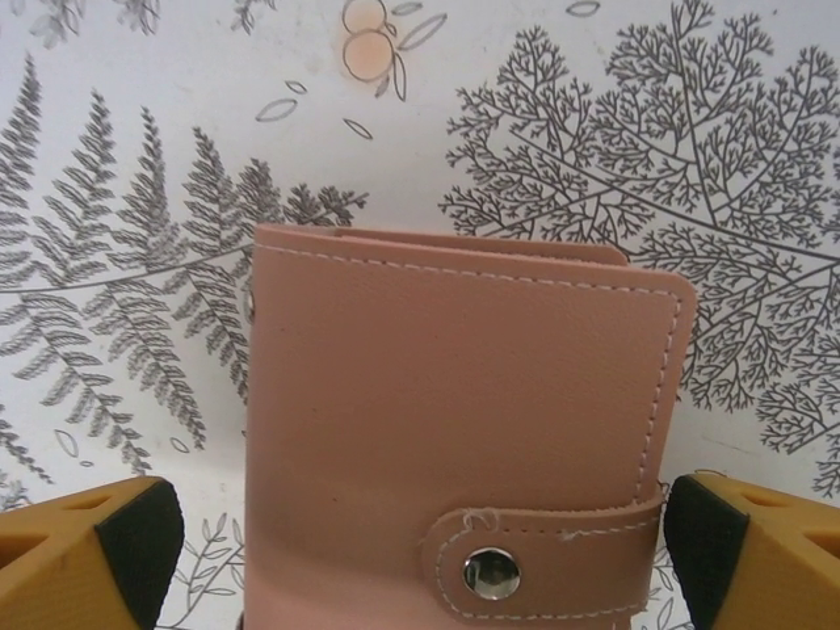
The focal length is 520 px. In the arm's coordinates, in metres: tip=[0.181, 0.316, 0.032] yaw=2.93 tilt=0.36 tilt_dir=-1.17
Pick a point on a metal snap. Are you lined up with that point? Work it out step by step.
Metal snap: pixel (491, 574)
Going straight down, the gripper lands at: (424, 502)
Gap right in the image ≈ 0.013 m
Gap up in the image ≈ -0.007 m
Image right, in the arm's axes = (cos(yaw), sin(yaw)) = (cos(2.93), sin(2.93)) = (-0.978, 0.210)
Image up, in the arm's axes = (-sin(yaw), cos(yaw)) = (-0.210, -0.978)
Move = gap right × image right + gap up × image up = 0.013 × (-0.978, 0.210) + (-0.007) × (-0.210, -0.978) = (-0.011, 0.010) m
Target = tip + move = (0.181, 0.316) + (-0.011, 0.010) = (0.170, 0.326) m
Distance to move = √((-0.011)² + 0.010²) = 0.015 m
Lined up (within 0.02 m)? 0.015 < 0.02, so yes
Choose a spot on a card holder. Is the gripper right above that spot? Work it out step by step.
Card holder: pixel (461, 433)
Going straight down, the gripper lands at: (424, 502)
Gap right in the image ≈ 0.008 m
Gap up in the image ≈ 0.017 m
Image right, in the arm's axes = (cos(yaw), sin(yaw)) = (cos(2.93), sin(2.93)) = (-0.978, 0.210)
Image up, in the arm's axes = (-sin(yaw), cos(yaw)) = (-0.210, -0.978)
Move = gap right × image right + gap up × image up = 0.008 × (-0.978, 0.210) + 0.017 × (-0.210, -0.978) = (-0.011, -0.015) m
Target = tip + move = (0.181, 0.316) + (-0.011, -0.015) = (0.170, 0.301) m
Distance to move = √((-0.011)² + (-0.015)²) = 0.019 m
Lined up (within 0.02 m)? 0.019 < 0.02, so yes
